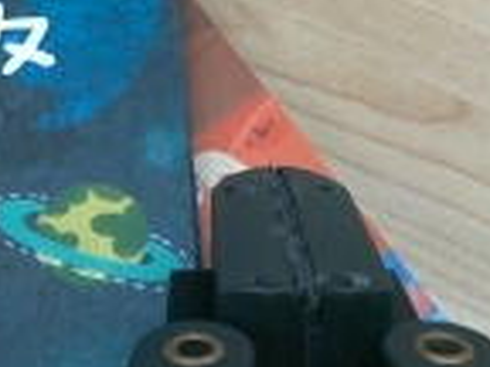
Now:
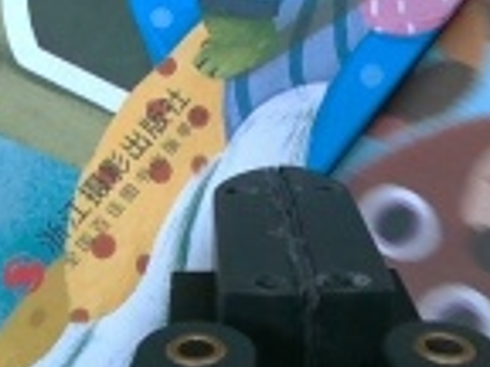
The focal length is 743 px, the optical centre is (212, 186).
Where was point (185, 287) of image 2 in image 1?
on the gripper
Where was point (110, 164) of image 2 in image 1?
out of view
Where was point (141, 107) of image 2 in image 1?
out of view
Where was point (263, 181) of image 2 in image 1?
on the gripper
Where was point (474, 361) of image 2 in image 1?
on the gripper
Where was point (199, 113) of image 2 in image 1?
out of view
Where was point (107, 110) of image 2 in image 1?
out of view
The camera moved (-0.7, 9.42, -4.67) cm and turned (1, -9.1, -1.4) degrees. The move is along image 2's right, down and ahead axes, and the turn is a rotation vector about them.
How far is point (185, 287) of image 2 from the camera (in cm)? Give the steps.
Same point in image 1: it moves with the camera, so can't triangulate
Estimated depth ≈ 8.5 cm
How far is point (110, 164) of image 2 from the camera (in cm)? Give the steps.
Same point in image 1: out of view, so can't triangulate
Estimated depth ≈ 10.4 cm
